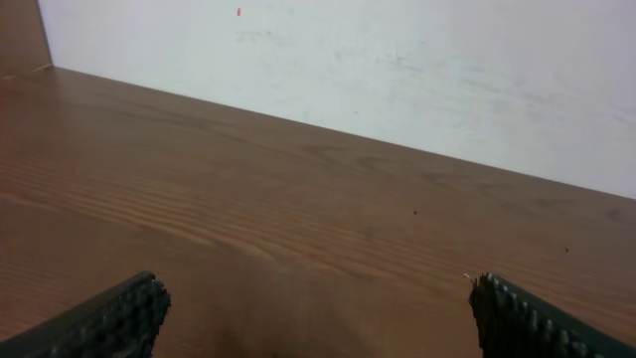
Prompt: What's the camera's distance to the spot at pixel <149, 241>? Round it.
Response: I'd say 12 in.

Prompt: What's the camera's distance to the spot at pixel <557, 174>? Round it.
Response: I'd say 24 in.

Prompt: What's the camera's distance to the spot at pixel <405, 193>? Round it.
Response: I'd say 19 in.

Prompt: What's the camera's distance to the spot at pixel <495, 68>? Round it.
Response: I'd say 21 in.

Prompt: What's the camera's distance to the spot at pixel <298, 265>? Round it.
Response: I'd say 12 in.

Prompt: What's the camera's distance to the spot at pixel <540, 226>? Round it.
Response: I'd say 19 in.

